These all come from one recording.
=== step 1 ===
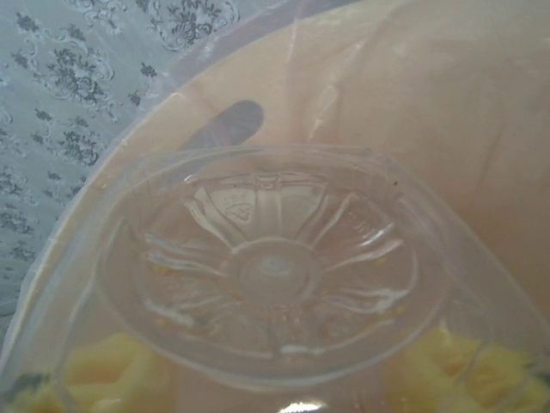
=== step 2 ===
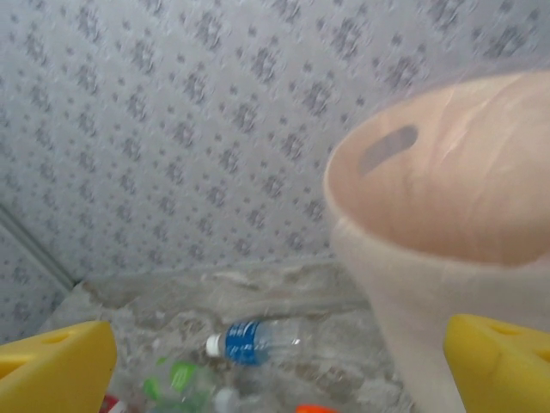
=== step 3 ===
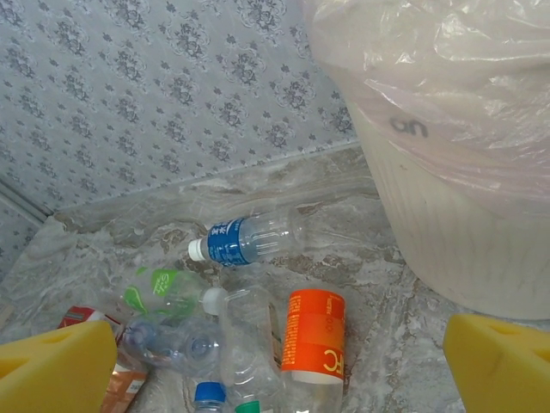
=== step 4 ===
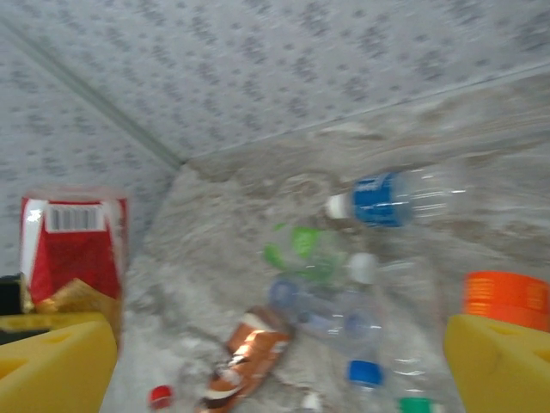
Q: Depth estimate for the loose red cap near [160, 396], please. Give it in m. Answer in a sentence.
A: The depth is 0.422 m.
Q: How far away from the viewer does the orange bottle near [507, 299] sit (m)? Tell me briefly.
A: 0.242 m from the camera.
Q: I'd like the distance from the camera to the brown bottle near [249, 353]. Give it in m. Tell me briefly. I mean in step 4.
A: Depth: 0.360 m.
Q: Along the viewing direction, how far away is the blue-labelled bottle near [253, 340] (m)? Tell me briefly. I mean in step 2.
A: Close to 0.473 m.
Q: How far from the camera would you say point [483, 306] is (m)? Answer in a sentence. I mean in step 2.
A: That's 0.176 m.
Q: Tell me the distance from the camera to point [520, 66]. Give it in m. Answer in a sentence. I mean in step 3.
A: I'd estimate 0.119 m.
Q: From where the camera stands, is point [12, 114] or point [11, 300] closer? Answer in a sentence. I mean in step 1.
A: Point [12, 114] is nearer.
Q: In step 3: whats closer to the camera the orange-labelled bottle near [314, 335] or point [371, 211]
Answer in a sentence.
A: Pretty sure it's the orange-labelled bottle near [314, 335].
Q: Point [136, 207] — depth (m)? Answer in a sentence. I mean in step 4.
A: The camera is 0.825 m from point [136, 207].
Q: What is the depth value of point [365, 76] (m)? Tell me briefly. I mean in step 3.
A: About 0.156 m.
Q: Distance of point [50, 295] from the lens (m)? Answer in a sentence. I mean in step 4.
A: I'd say 0.224 m.
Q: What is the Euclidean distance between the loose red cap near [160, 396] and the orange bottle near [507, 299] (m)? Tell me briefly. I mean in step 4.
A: Somewhere around 0.402 m.
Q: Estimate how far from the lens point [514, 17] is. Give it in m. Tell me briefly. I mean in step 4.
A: 0.381 m from the camera.
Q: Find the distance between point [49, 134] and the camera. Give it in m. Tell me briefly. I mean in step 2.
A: Roughly 0.626 m.
